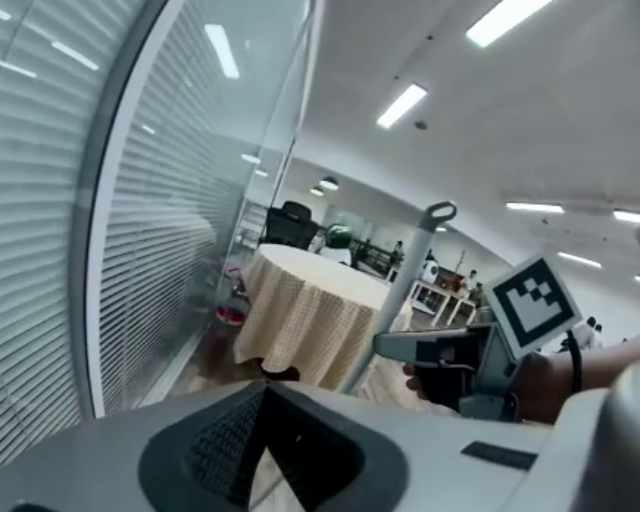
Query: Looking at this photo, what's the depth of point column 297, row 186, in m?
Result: 4.78 m from the camera.
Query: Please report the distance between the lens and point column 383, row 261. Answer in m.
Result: Its depth is about 5.20 m.
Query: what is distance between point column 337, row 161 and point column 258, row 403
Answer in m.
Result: About 4.68 m.
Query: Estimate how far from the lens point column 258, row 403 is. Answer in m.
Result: Maybe 0.09 m.
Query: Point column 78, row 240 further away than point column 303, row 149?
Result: No
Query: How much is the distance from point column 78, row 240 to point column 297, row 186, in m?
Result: roughly 4.81 m
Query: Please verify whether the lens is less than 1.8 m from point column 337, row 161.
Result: No
